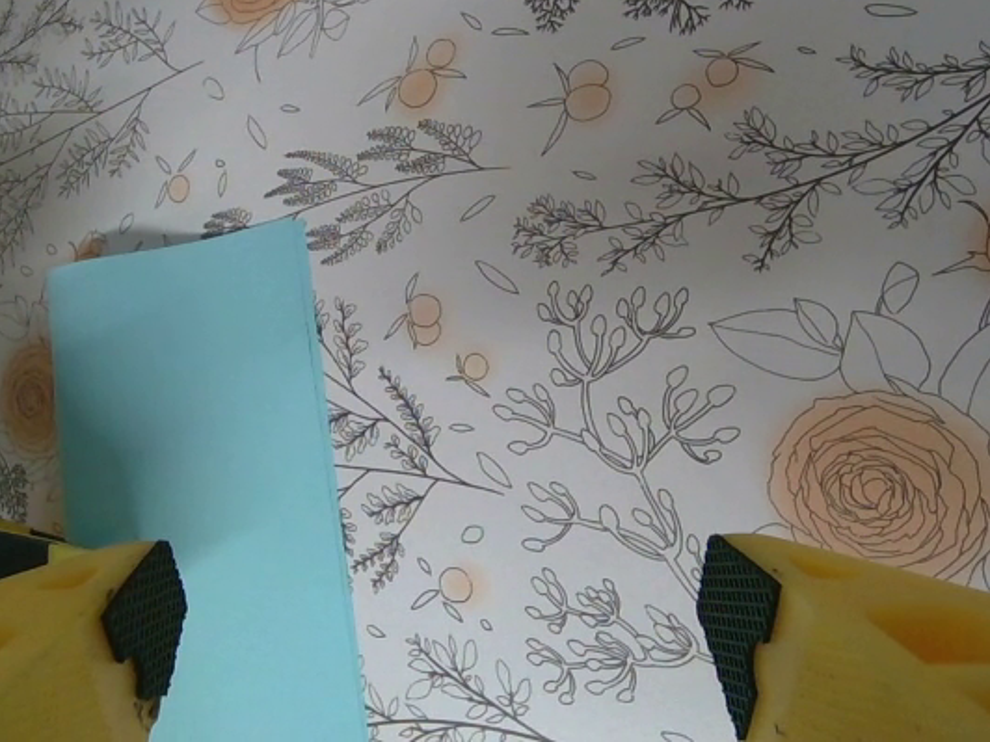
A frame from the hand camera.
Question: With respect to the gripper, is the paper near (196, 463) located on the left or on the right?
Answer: left

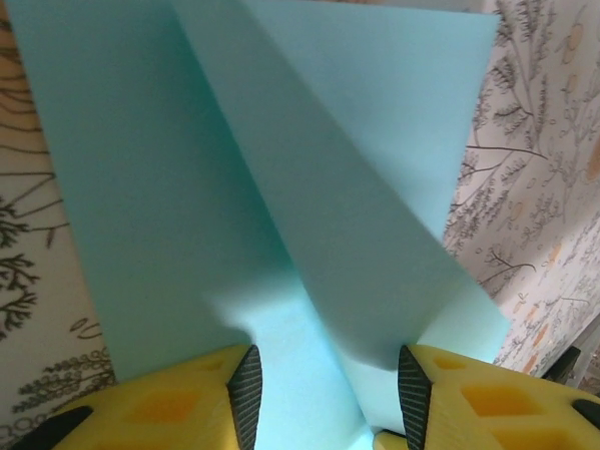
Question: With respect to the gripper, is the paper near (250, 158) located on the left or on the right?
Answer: left

